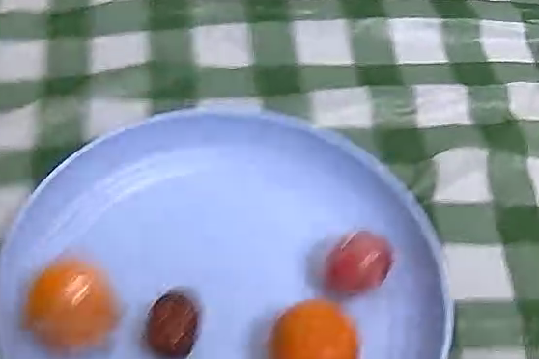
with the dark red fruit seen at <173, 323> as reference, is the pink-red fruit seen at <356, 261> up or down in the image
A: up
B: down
A

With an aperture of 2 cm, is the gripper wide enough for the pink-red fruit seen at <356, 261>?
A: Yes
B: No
B

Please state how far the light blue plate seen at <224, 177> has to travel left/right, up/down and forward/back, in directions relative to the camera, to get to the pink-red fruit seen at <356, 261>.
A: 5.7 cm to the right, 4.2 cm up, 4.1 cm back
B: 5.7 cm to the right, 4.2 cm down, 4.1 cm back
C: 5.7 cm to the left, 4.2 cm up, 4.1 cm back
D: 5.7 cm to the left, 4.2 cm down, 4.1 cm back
B

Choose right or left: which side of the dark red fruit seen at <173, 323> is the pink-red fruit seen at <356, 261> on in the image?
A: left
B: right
B

